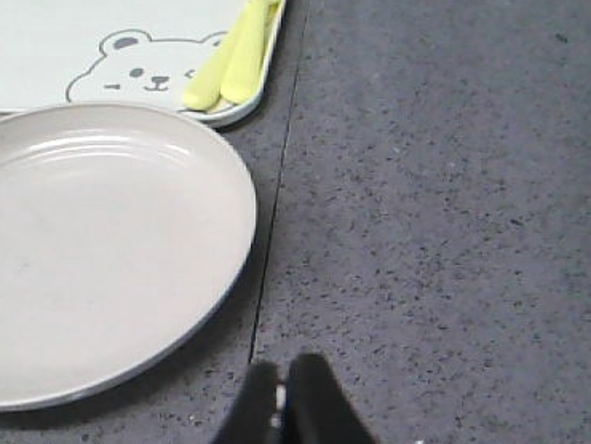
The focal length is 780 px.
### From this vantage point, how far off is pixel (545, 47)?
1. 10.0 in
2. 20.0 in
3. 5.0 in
2

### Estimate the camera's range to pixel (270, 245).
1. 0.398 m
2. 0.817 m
1

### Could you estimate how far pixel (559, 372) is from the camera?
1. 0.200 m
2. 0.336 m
2

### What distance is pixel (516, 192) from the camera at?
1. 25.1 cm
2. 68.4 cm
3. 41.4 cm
3

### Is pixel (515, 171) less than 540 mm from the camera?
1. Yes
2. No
1

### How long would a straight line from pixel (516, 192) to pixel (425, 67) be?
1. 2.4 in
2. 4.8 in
2

